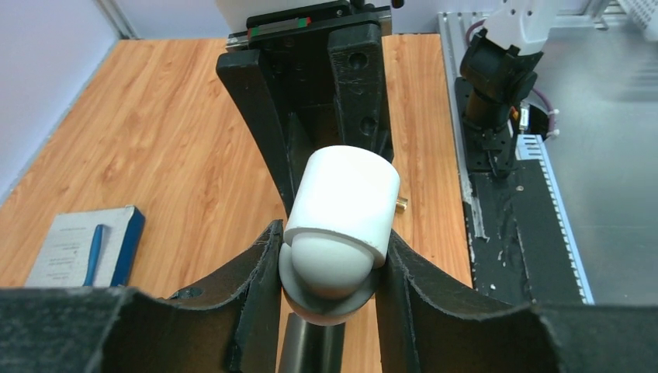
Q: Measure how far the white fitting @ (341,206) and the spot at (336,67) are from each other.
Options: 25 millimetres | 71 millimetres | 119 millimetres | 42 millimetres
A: 71 millimetres
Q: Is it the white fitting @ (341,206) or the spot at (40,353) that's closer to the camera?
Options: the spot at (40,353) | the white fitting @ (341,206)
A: the spot at (40,353)
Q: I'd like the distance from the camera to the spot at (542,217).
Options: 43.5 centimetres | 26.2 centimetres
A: 43.5 centimetres
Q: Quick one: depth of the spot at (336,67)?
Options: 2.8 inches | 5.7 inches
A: 5.7 inches
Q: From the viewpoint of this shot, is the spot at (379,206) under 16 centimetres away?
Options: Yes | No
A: Yes
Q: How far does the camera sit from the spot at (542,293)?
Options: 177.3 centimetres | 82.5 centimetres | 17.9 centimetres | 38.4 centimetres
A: 38.4 centimetres
